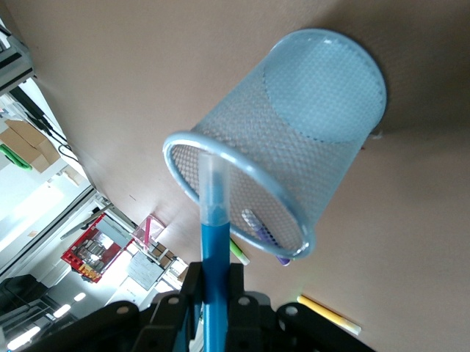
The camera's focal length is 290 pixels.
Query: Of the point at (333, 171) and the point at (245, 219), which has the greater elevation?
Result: point at (245, 219)
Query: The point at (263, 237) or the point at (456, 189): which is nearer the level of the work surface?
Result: point at (456, 189)
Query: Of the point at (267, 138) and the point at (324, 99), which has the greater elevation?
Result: point at (267, 138)
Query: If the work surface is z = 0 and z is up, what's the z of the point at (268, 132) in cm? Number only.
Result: 8.0
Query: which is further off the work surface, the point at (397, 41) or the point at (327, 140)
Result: point at (327, 140)
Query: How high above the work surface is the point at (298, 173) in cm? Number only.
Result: 8.5
